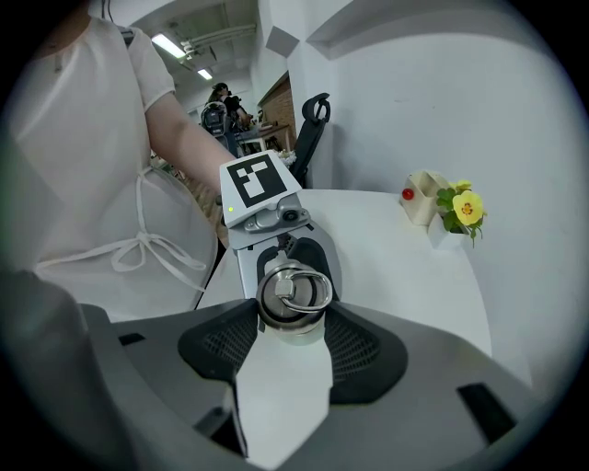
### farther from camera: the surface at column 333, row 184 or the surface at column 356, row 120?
surface at column 333, row 184

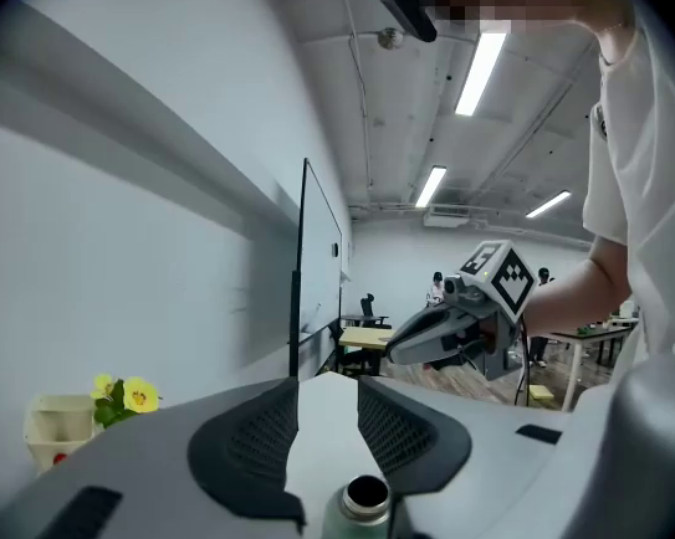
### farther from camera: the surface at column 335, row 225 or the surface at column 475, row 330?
surface at column 335, row 225

